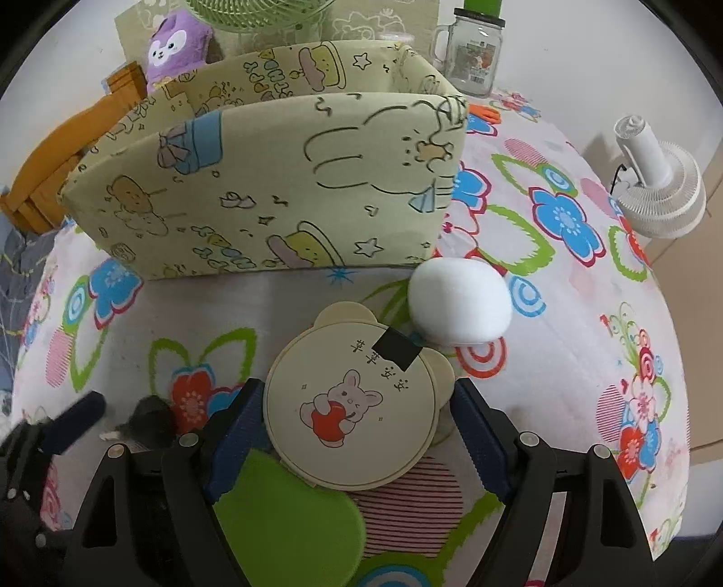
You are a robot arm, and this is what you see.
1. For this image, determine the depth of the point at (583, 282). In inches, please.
Roughly 5.9 inches.
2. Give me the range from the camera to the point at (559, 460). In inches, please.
The camera is 2.4 inches from the point at (559, 460).
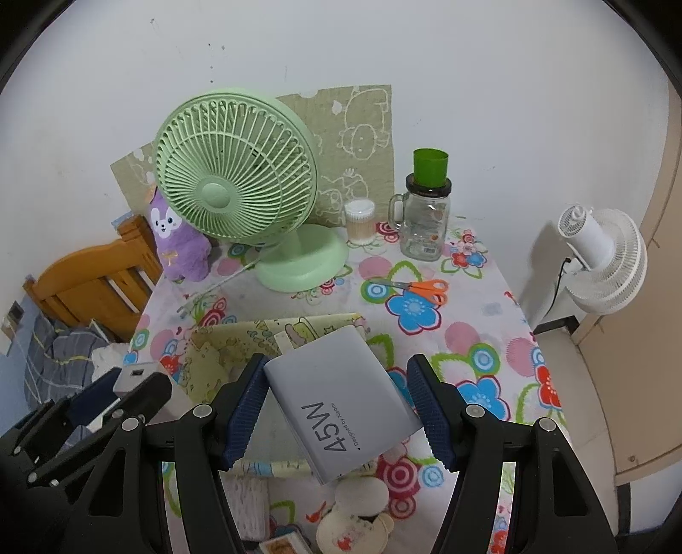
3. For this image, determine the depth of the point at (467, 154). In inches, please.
Roughly 17.0 inches.
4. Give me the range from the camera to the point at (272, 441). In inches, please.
The camera is 10.5 inches from the point at (272, 441).
